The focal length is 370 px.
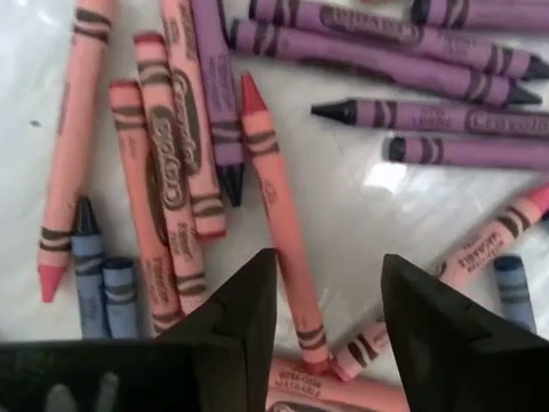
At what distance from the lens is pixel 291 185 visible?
10.8 centimetres

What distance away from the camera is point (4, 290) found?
0.111m

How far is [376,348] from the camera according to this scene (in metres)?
0.111

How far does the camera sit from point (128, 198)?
0.108 meters

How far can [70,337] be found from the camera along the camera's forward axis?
0.374 ft

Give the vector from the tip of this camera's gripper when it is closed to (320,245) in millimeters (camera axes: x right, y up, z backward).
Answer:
(-2, 7, -1)

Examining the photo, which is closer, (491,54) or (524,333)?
(524,333)

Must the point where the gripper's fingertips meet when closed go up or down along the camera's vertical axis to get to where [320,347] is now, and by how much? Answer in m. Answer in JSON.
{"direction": "down", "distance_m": 0.023}

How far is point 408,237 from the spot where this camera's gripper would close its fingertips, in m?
0.026

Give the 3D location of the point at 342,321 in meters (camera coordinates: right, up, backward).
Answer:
(0.021, -0.035, -0.113)

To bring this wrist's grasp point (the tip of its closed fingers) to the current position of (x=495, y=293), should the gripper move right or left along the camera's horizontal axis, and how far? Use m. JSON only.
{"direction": "right", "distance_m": 0.054}

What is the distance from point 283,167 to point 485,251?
0.066 m

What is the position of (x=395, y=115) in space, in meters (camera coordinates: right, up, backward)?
(0.034, 0.026, -0.103)

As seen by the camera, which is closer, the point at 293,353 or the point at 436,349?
the point at 436,349

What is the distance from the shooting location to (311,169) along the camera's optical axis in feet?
0.352

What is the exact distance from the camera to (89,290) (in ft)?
0.348

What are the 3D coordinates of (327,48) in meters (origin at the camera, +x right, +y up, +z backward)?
(0.015, 0.043, -0.100)

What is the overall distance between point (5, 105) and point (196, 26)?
0.186 ft

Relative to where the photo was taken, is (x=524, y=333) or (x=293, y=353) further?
(x=293, y=353)

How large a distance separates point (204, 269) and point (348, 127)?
59 mm

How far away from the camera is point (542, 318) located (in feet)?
0.370

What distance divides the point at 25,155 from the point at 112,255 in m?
0.036

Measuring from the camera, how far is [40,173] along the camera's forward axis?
4.21 inches

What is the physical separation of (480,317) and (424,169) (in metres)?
0.053

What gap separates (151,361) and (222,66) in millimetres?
83
